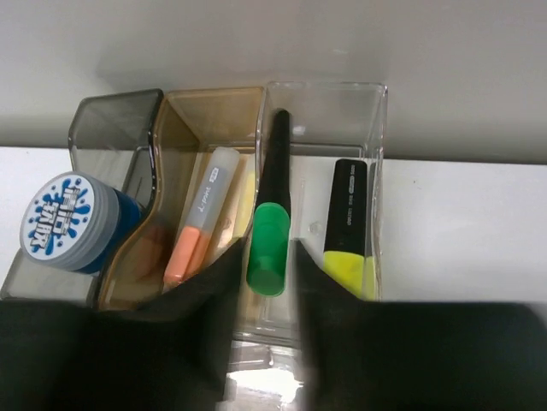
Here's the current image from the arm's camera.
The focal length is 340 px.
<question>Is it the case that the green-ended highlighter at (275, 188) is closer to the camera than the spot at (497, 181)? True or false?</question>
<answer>true</answer>
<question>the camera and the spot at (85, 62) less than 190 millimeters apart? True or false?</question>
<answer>false</answer>
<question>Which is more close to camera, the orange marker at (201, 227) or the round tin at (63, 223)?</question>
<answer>the round tin</answer>
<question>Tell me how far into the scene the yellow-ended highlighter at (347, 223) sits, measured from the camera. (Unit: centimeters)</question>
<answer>23.1 centimeters</answer>
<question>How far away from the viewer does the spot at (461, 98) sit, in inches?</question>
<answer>8.3 inches</answer>
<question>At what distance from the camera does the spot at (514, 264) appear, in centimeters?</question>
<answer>21.5 centimeters</answer>
